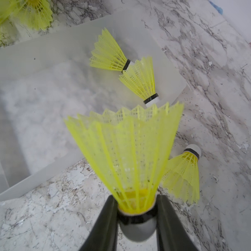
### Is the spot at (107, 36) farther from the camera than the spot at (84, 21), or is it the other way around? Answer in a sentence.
The spot at (84, 21) is the farther one.

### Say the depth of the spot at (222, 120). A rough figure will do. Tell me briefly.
10 inches or so.

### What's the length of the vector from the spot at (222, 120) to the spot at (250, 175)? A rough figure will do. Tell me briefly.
4 inches

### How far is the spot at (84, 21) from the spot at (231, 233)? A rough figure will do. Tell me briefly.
Around 18 inches.

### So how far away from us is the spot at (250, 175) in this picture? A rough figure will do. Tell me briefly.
Close to 9 inches.

